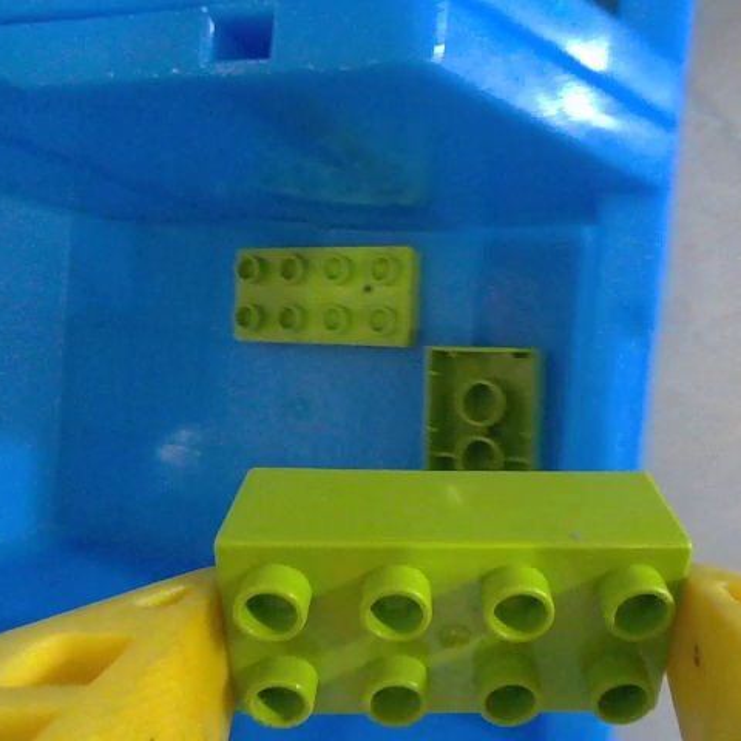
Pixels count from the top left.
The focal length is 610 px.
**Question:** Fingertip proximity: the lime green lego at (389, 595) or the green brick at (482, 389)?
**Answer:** The lime green lego.

